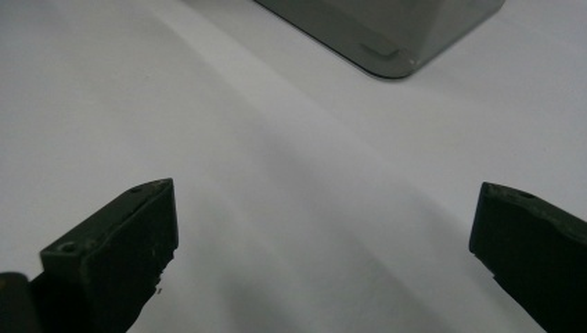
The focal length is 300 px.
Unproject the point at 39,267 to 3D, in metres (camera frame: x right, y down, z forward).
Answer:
(-0.093, 0.037, 0.109)

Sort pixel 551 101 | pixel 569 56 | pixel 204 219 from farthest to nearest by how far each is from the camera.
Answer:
pixel 569 56 > pixel 551 101 > pixel 204 219

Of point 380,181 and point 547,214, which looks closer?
point 547,214

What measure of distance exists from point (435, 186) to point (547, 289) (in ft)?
0.270

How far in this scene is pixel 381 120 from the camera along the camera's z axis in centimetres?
16.6

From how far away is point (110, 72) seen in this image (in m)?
0.180

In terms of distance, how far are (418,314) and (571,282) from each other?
60 mm

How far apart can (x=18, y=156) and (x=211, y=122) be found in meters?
0.092

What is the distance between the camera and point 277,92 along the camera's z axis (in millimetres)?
175

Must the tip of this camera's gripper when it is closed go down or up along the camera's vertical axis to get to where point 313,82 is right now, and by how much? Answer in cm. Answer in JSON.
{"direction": "up", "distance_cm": 5.7}

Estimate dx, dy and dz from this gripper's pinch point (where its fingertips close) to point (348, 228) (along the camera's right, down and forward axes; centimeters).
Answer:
(1.5, 2.0, 1.7)

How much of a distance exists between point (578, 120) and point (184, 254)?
0.731 ft

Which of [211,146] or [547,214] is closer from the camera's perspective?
[547,214]

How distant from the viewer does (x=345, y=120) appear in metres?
0.165

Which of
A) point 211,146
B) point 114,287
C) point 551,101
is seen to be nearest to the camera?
point 114,287

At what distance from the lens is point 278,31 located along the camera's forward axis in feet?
0.688

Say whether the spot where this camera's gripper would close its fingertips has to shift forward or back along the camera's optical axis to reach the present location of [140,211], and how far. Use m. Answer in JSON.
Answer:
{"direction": "back", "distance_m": 0.043}

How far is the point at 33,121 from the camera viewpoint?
6.18 inches

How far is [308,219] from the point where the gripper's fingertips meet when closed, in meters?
0.025

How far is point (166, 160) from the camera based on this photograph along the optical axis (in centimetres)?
14.6

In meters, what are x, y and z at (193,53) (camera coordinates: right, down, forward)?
(-0.064, -0.073, 0.193)

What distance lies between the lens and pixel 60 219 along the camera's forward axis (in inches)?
5.00

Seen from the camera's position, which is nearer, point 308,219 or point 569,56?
point 308,219

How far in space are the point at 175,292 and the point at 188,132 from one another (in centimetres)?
7.9

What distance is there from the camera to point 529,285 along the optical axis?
0.068m

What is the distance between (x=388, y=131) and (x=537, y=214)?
10.3 centimetres

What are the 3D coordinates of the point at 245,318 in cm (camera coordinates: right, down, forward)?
(-1.7, 5.5, 10.8)
